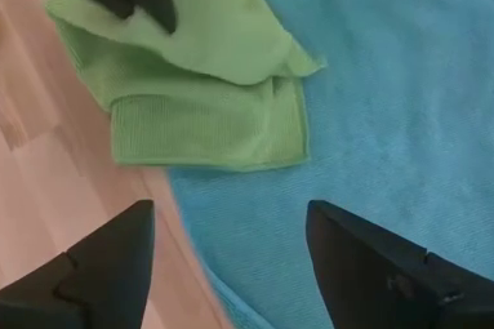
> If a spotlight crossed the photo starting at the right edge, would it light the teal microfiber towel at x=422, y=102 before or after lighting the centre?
before
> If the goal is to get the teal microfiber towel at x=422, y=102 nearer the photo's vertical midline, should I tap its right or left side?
right
